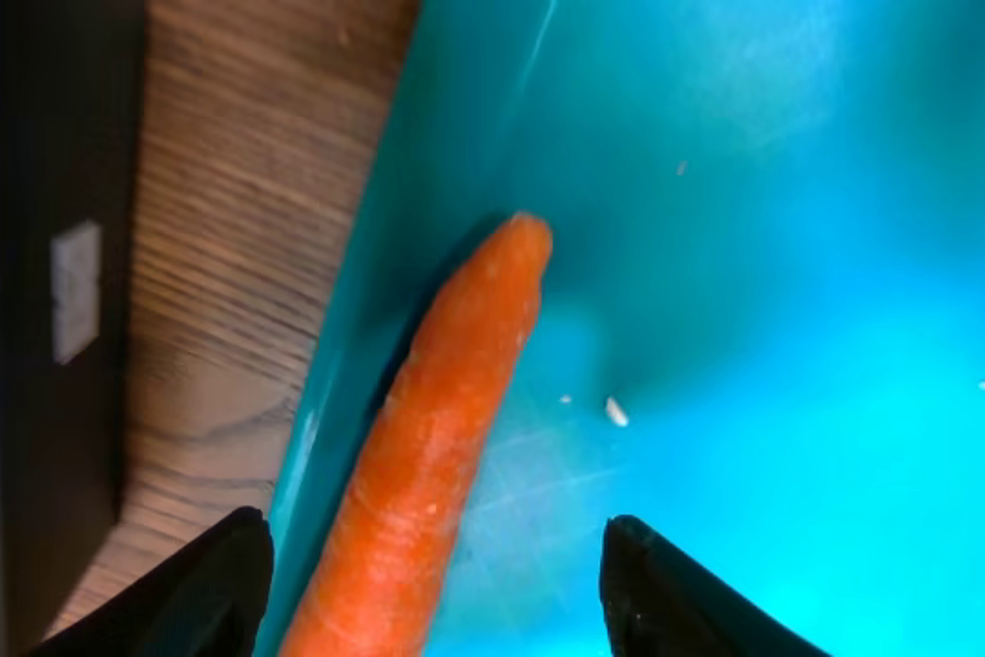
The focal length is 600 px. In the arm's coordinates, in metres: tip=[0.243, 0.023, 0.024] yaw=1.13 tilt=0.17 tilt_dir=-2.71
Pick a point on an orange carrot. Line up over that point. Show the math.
Orange carrot: at (369, 601)
Spot straight below the gripper: (439, 505)
Offset right in the picture ≈ -0.012 m
Offset up in the picture ≈ -0.021 m
Picture right, in the arm's axes = (cos(yaw), sin(yaw)) = (cos(1.13), sin(1.13)) = (0.427, 0.904)
Picture up, in the arm's axes = (-sin(yaw), cos(yaw)) = (-0.904, 0.427)
Move = offset right × picture right + offset up × picture up = -0.012 × (0.427, 0.904) + (-0.021) × (-0.904, 0.427) = (0.014, -0.020) m
Goal = tip + move = (0.243, 0.023) + (0.014, -0.020) = (0.257, 0.003) m
Distance to move = √(0.014² + (-0.020)²) = 0.024 m
Lined up before the move (within 0.02 m)? 0.024 ≥ 0.02, so no
